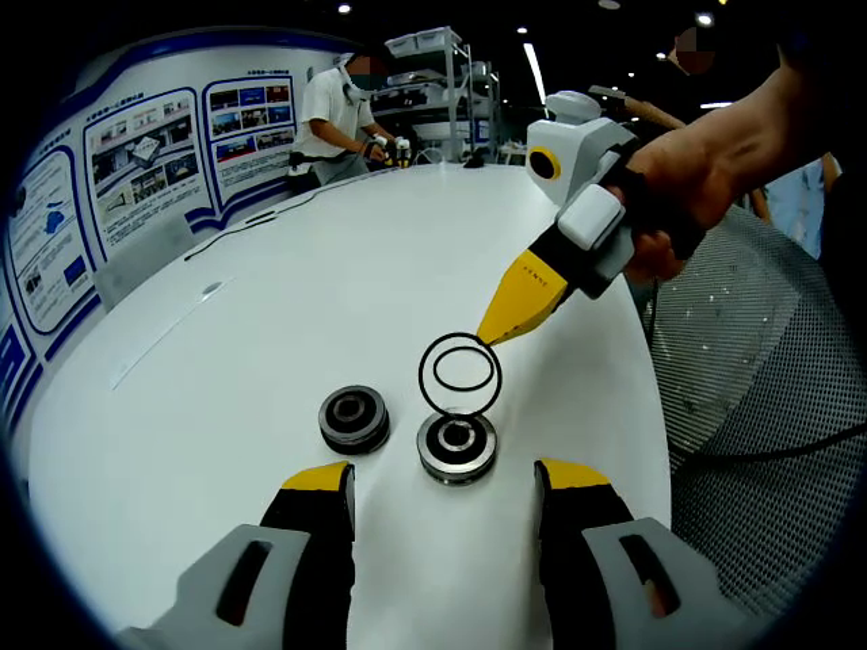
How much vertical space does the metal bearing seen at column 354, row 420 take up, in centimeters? around 2.1 cm
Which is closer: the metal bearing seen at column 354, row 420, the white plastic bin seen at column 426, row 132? the metal bearing
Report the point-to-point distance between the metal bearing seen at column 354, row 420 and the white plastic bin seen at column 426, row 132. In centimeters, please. around 299.7 cm
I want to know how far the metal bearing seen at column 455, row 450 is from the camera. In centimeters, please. around 13.6 cm
